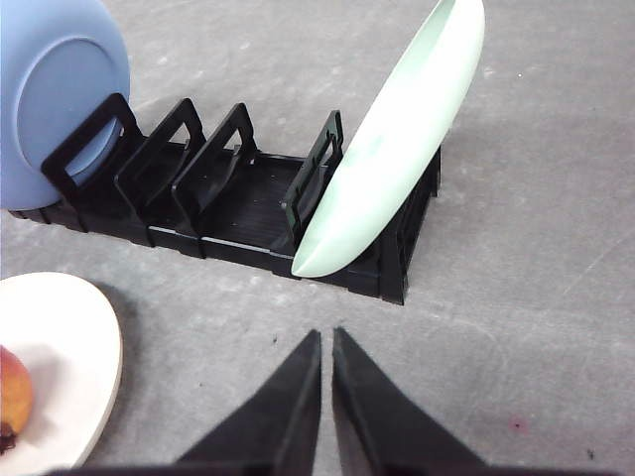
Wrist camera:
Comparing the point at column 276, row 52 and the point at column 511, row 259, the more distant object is the point at column 276, row 52.
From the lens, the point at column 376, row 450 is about 7.0 cm away.
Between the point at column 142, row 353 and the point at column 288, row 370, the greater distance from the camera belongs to the point at column 142, row 353.
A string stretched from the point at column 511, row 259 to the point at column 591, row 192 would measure 8.9 cm.
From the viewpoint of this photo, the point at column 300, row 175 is 30.5 cm away.
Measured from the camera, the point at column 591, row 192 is 34.2 cm away.
